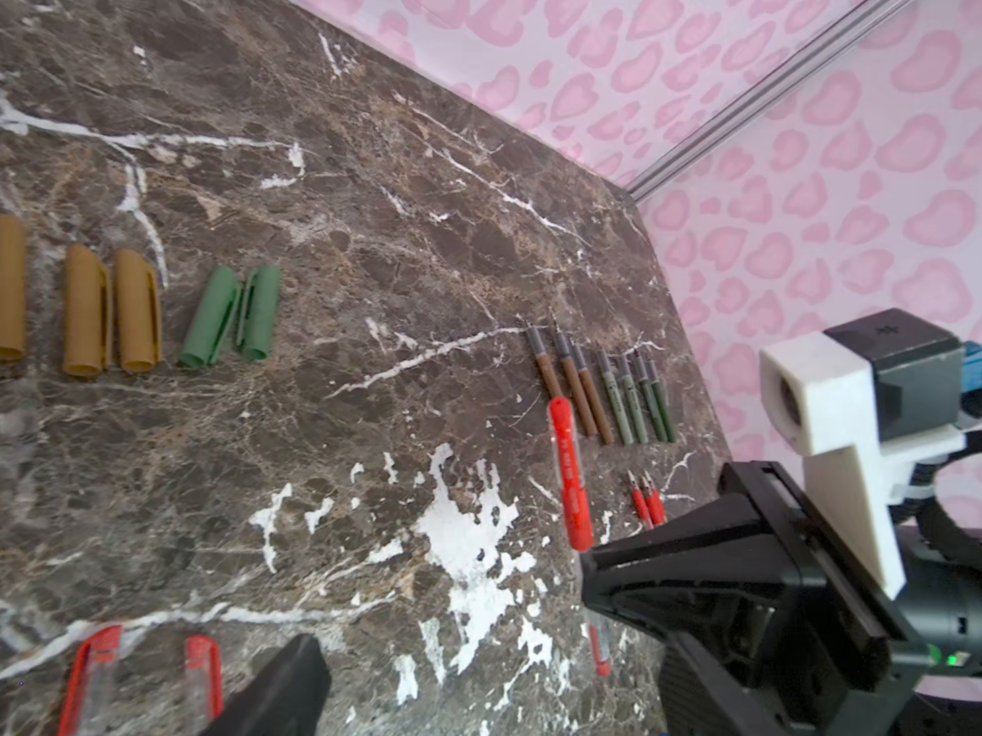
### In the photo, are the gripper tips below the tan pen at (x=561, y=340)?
yes

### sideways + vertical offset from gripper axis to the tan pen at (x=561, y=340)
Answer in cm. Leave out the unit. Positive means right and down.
[+7.7, +8.0]

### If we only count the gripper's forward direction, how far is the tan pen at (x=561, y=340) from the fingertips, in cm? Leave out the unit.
40.3

